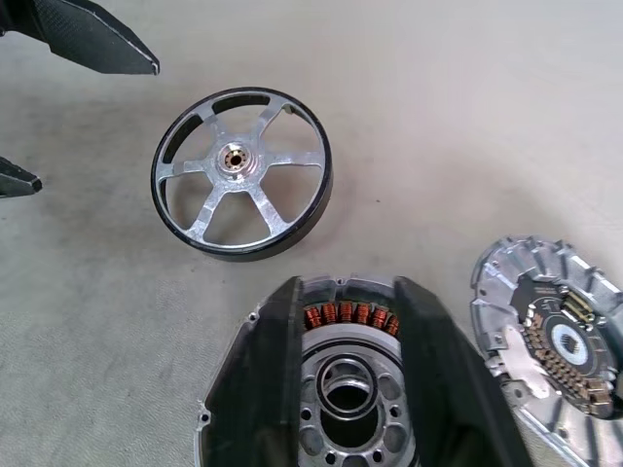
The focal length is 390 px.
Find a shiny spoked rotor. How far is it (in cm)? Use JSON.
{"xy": [237, 161], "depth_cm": 17.0}
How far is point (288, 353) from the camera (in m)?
0.071
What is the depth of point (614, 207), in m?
0.196
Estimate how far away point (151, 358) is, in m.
0.147
